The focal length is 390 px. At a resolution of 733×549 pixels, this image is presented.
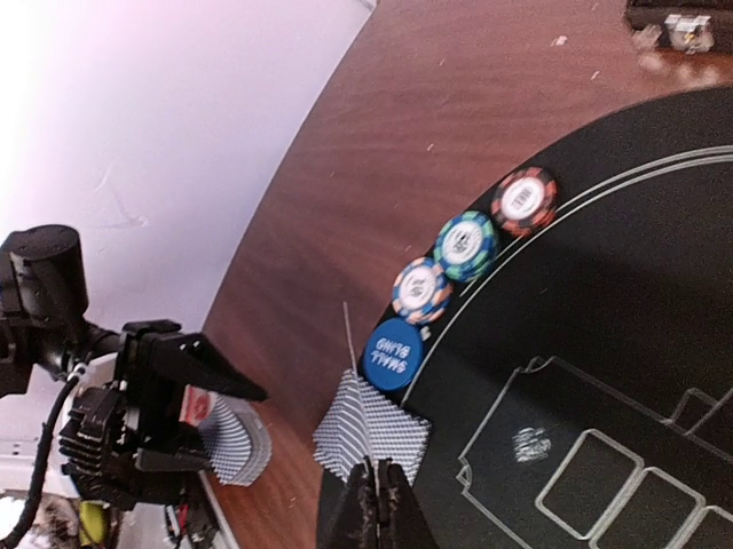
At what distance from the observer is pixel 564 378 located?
0.559 feet

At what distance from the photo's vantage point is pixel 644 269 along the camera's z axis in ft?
0.519

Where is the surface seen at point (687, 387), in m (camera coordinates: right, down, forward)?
(0.138, 0.051, 0.126)

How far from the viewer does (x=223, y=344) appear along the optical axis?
1.447ft

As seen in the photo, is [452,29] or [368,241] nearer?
[368,241]

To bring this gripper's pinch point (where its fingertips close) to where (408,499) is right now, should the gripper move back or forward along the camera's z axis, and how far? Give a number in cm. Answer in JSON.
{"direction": "back", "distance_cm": 2.0}

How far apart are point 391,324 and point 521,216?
0.110 meters

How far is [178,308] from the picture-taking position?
55.5cm

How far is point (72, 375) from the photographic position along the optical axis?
174mm

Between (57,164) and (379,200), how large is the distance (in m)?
0.442

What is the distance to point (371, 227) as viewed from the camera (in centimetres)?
32.1

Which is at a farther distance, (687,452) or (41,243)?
(41,243)

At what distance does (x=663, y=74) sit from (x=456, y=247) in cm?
18.1

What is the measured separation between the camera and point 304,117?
1.854 feet

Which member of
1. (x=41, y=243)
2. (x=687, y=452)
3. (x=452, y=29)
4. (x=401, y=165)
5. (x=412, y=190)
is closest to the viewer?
(x=687, y=452)

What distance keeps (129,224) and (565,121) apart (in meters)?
0.538

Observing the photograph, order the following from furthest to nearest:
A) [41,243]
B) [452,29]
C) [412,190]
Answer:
1. [452,29]
2. [412,190]
3. [41,243]

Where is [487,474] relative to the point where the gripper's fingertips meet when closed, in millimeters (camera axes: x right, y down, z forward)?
(58, 51, 86)

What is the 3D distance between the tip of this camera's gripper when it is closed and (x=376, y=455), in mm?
148

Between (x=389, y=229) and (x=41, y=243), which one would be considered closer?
(x=41, y=243)

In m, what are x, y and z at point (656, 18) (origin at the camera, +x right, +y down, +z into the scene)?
(0.173, -0.153, 0.156)

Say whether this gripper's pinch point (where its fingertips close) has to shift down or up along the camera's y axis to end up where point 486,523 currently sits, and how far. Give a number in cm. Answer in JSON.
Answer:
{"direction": "down", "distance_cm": 7.6}

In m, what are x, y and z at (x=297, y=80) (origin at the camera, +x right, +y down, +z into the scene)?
(-0.116, -0.295, 0.544)

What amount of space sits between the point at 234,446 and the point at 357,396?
8.9cm

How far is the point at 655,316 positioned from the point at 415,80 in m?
0.313

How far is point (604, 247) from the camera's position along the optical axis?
0.582 ft

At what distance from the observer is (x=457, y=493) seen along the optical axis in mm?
184
